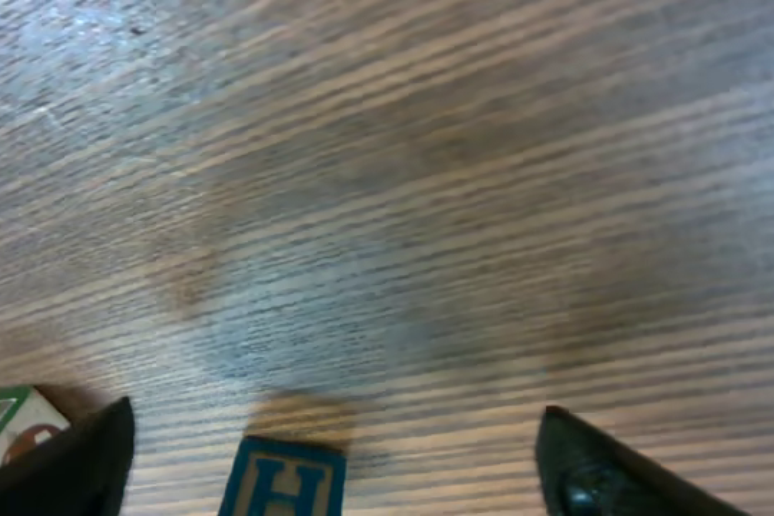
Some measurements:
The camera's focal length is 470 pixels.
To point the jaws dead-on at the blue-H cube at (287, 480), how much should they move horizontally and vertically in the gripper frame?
left 1 centimeter / down 3 centimeters
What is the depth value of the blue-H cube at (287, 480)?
12 centimeters
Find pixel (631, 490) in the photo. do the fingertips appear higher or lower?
higher
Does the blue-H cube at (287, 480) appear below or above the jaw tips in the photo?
below
